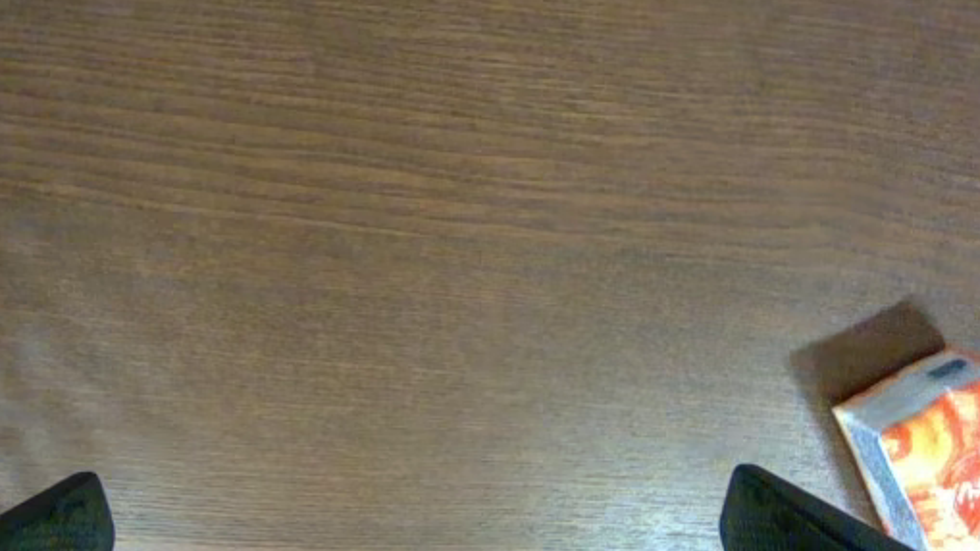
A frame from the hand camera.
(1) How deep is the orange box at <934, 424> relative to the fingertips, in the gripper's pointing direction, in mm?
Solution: approx. 103 mm
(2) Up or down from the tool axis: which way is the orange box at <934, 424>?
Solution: down
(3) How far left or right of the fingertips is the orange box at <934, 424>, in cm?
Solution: right 18.1 cm
